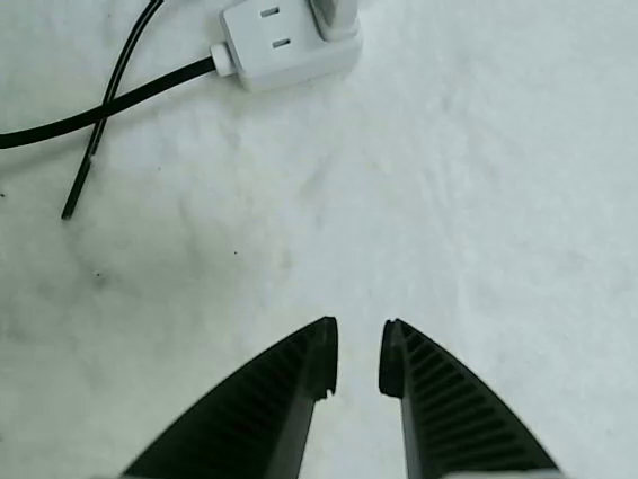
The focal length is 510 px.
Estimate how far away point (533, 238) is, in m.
0.211
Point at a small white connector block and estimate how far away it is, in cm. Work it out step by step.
Location: (284, 42)
Endpoints: (228, 48), (360, 32)
Size in the image = sqrt((360 - 228)**2 + (48 - 32)**2) = 133 px
Physical size ~ 4.9 cm
Depth = focal length * physical size / size in the image = 510 * 4.9 / 133 = 18.8 cm
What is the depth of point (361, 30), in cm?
20.8
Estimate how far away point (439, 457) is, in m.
0.088
